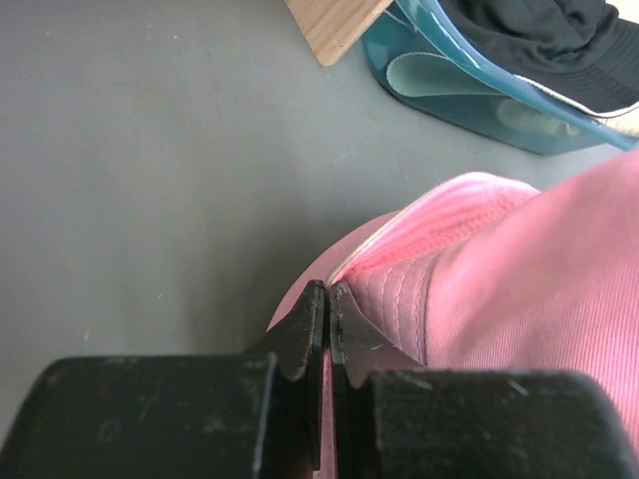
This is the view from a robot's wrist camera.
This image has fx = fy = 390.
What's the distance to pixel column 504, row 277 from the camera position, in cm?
about 14.7 centimeters

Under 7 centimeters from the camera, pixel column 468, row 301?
no

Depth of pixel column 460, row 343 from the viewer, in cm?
about 14.2 centimeters

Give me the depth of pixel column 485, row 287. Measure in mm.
about 148 millimeters

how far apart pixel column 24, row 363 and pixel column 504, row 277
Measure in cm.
about 19.6 centimeters

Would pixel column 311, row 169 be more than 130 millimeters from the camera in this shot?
yes

